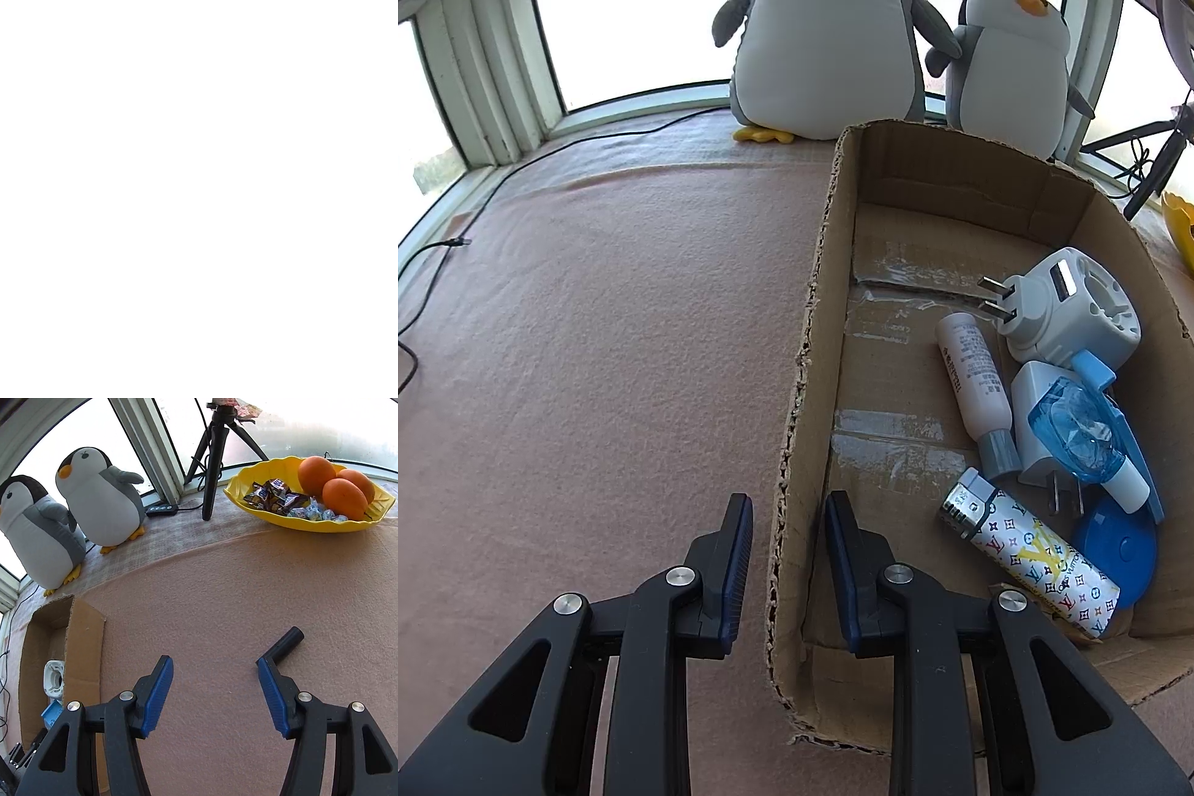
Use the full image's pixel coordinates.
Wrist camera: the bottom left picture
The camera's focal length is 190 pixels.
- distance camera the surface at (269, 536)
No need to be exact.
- Around 24cm.
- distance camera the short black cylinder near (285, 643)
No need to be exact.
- Around 16cm.
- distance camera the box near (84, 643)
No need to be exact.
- Around 20cm.
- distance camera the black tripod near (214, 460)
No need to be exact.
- Around 23cm.
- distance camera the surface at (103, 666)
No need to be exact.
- Around 22cm.
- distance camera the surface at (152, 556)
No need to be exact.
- Around 29cm.
